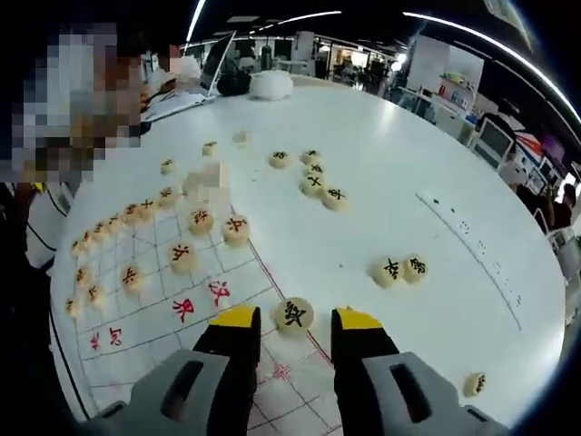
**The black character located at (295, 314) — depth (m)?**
It's 0.117 metres away.

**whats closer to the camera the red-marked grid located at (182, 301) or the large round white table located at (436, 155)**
The red-marked grid.

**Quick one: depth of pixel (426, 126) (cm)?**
Close to 51.7 centimetres.

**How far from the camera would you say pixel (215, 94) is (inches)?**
About 21.3 inches from the camera.

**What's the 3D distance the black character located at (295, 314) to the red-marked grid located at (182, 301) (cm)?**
I'd say 9.1 centimetres.

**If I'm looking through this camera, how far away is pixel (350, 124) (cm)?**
Looks like 38.6 centimetres.

